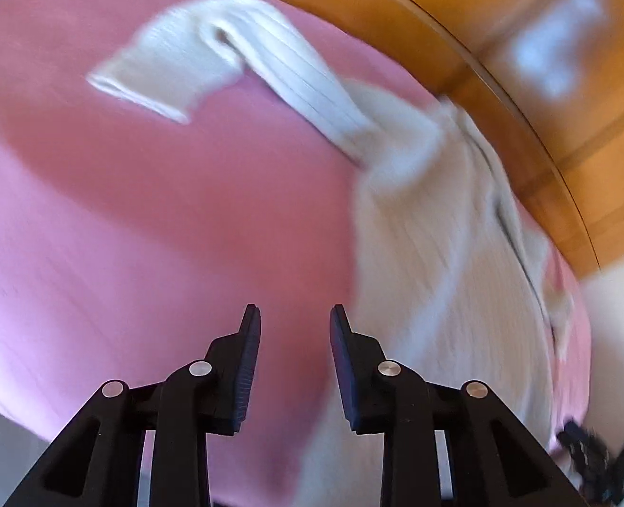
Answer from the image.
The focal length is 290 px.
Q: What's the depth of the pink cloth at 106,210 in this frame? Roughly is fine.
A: 5 inches
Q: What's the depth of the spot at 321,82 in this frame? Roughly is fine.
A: 9 inches
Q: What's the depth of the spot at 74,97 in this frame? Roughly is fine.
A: 5 inches
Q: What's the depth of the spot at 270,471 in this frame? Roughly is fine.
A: 4 inches
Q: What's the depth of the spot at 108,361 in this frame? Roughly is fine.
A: 4 inches
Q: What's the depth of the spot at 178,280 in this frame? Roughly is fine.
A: 5 inches
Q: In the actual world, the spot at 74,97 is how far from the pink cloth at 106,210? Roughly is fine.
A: 4 inches
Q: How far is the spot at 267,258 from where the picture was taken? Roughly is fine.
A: 6 inches
